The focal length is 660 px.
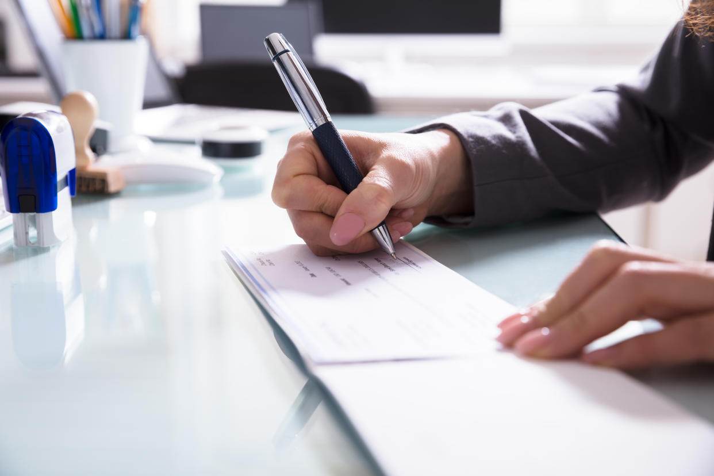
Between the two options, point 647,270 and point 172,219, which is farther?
point 172,219

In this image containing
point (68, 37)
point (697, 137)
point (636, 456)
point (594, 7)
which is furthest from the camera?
point (594, 7)

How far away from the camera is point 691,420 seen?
0.26 meters

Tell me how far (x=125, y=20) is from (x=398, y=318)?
0.64 metres

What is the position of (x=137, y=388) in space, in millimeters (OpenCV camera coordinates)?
(-99, 68, 299)

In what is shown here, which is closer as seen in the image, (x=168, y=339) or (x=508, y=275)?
(x=168, y=339)

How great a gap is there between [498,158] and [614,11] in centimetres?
201

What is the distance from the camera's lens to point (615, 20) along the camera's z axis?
7.47 feet

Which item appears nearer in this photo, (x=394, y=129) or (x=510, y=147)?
(x=510, y=147)

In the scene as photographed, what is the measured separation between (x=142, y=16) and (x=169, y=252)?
1.59 feet

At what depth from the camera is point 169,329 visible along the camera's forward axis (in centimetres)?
36

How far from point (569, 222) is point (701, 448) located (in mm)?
348

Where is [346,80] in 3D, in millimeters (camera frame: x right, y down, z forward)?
(-22, -352, 1470)

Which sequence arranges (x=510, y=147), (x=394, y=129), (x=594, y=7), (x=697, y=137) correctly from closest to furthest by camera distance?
(x=510, y=147) → (x=697, y=137) → (x=394, y=129) → (x=594, y=7)

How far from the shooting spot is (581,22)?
2.30 meters

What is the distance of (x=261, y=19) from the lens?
181 centimetres

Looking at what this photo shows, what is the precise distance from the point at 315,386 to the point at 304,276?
0.14 m

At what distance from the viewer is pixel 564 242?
20.1 inches

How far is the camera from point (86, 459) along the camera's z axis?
243 mm

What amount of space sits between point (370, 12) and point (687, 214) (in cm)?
108

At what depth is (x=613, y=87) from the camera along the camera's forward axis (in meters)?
0.69

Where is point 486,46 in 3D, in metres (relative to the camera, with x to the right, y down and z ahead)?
(0.37, -0.55, 1.90)

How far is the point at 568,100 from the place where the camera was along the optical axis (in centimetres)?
68
